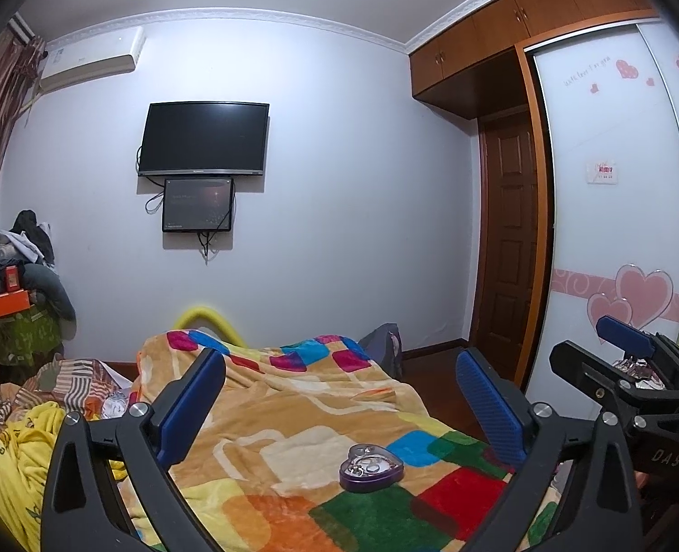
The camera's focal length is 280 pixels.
Between the spot at pixel (268,217) and the spot at pixel (552,293), the one lying at greater depth is the spot at pixel (268,217).
The distance between the lens and the spot at pixel (508,163) is 5.7 feet.
Between the spot at pixel (556,245) and the spot at pixel (367,92), the more distant from the lens is the spot at pixel (367,92).
Of the spot at pixel (426,496) and the spot at pixel (478,330), the one nearer the lens is the spot at pixel (426,496).
